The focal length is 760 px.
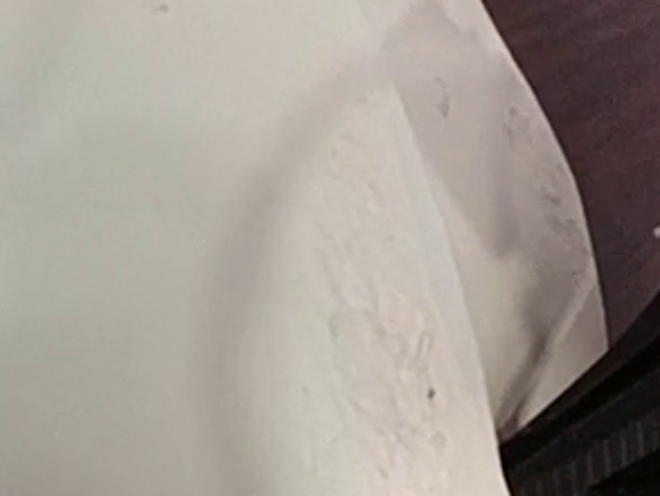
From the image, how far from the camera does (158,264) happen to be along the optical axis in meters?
0.105

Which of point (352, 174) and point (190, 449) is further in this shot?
point (352, 174)

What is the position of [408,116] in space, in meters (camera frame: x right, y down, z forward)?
(0.016, -0.027, 0.152)

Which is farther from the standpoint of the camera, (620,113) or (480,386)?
(620,113)

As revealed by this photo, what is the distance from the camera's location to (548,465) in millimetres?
140

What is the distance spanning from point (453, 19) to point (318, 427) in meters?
0.102

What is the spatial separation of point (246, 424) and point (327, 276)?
0.096 ft

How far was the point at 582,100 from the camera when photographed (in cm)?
21.3

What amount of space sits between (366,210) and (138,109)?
46mm

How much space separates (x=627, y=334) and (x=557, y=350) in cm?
2.6

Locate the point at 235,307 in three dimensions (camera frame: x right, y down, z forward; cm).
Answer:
(-1.4, 0.9, 11.3)

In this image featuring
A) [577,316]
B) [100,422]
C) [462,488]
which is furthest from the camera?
[577,316]

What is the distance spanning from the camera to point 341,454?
12.1cm

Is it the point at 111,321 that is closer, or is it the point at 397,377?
the point at 111,321

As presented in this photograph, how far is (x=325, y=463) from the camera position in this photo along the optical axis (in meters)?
0.119

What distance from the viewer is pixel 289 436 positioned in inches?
4.53

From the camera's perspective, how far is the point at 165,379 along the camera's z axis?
0.339 ft

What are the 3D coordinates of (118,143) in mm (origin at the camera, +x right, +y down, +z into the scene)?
(-30, -15, 104)

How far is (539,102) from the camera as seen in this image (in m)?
0.194

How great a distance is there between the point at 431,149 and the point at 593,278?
0.070 m

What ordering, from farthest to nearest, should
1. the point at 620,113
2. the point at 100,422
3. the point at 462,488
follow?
1. the point at 620,113
2. the point at 462,488
3. the point at 100,422

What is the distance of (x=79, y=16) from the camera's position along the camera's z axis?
104mm

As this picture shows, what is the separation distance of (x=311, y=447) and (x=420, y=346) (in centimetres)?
3.2
